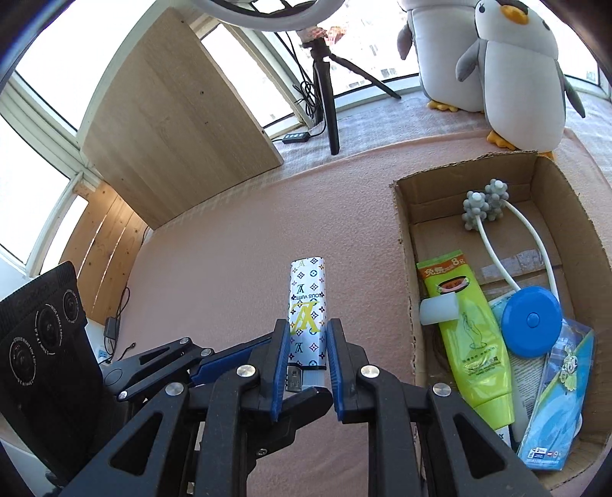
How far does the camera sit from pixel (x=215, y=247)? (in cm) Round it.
Estimated at 40cm.

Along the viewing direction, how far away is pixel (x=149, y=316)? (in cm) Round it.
44cm.

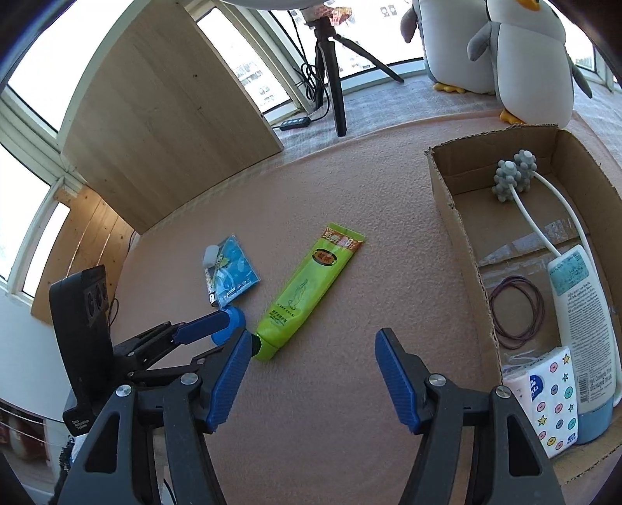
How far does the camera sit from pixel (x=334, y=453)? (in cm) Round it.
Estimated at 16cm.

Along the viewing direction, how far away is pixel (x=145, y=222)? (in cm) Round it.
56cm.

